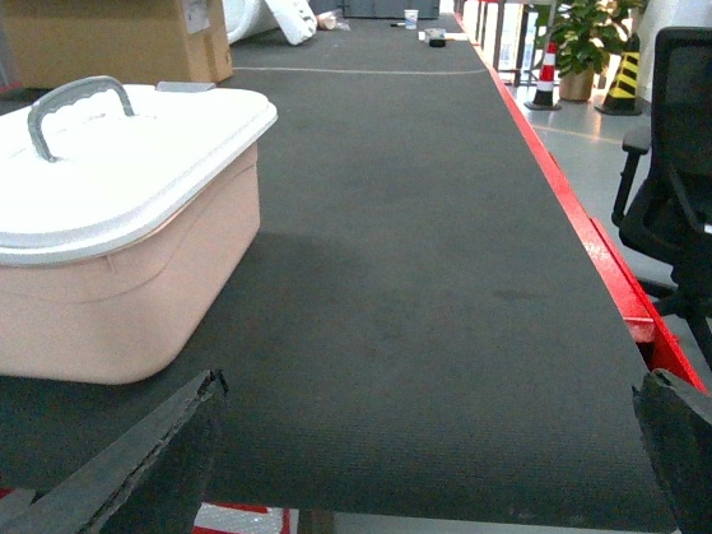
The spot at pixel <582, 453> is how far from the camera (millimeters)? A rough figure will do.
It's about 350mm away.

The box seen at <106, 273> is how far from the camera (millimeters)? A rough figure will do.
It's about 331mm away.

The spot at pixel <136, 273> is how far from the camera (millimeters)? A rough figure will do.
It's about 349mm away.

The spot at pixel <260, 456> is how far from the camera (millimeters)? A rough figure will do.
It's about 366mm away.

